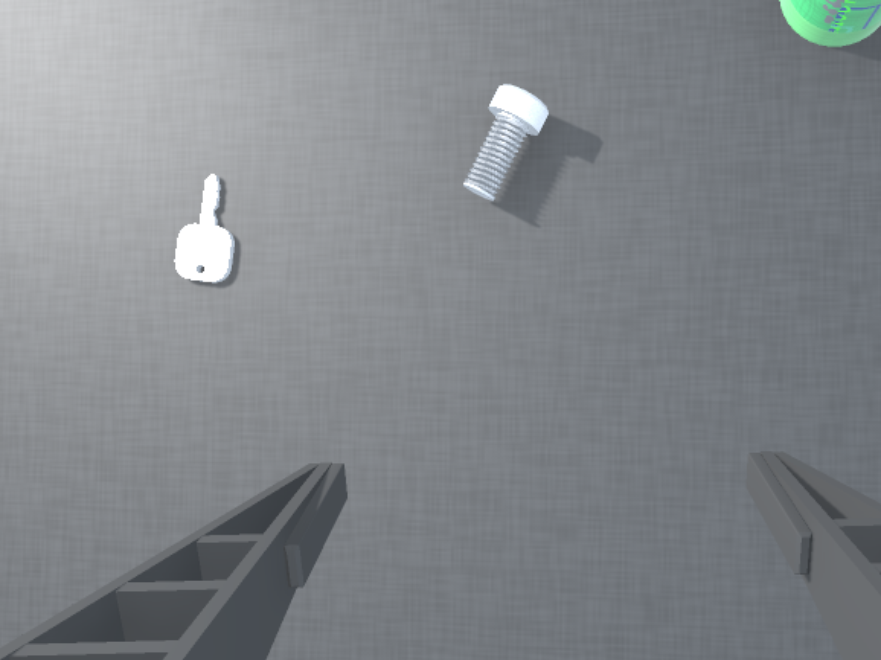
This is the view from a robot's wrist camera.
How far should the hand move laterally to line up with the key?
[A] right 0.156 metres [B] left 0.156 metres
[B]
For the TCP to reach the bolt, what translation is needed in the TCP frame?
[A] left 0.015 metres, up 0.043 metres, forward 0.261 metres [B] left 0.015 metres, down 0.043 metres, forward 0.261 metres
[A]
The spot at pixel 517,66: lateral and vertical shift needed to align the TCP?
[A] left 0.010 metres, up 0.074 metres [B] left 0.010 metres, down 0.074 metres
[A]
